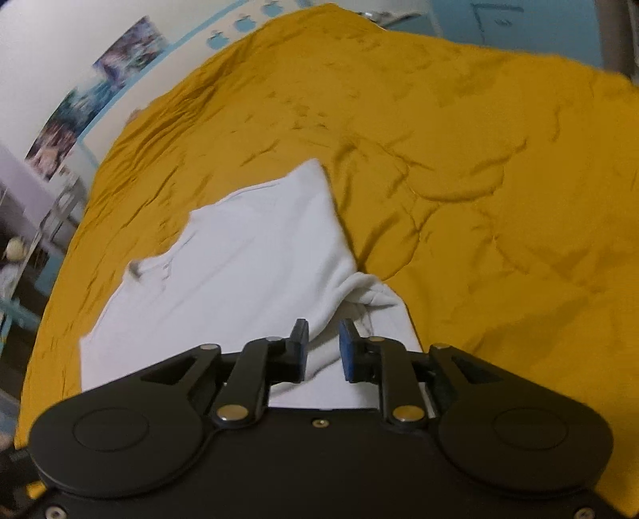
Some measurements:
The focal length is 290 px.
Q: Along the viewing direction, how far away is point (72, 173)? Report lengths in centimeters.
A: about 135.6 cm
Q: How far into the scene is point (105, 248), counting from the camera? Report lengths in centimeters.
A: about 73.5 cm
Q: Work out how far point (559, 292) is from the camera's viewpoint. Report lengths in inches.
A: about 5.1 in
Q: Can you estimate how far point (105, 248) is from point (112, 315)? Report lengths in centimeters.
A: about 47.8 cm
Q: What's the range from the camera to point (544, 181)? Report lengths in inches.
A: about 7.2 in
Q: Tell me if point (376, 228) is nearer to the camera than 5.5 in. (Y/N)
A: N
